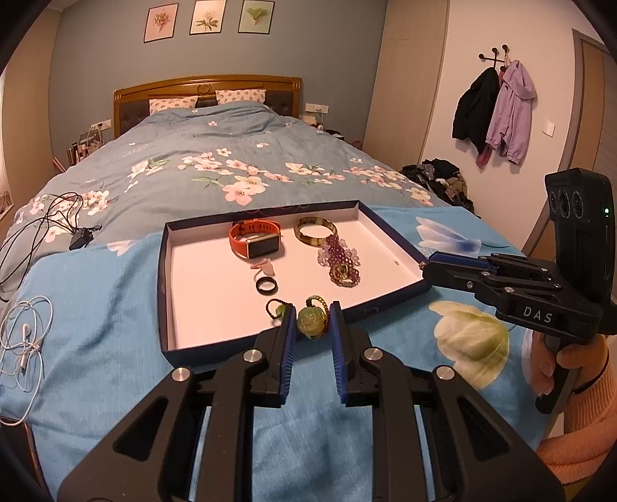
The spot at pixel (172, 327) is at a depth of 0.2 m.
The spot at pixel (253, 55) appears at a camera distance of 1.6 m.
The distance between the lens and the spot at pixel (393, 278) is 0.3 m.
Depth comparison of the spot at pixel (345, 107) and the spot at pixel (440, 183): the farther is the spot at pixel (345, 107).
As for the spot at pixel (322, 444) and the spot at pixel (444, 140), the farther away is the spot at pixel (444, 140).
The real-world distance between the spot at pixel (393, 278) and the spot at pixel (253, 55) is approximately 2.3 m.
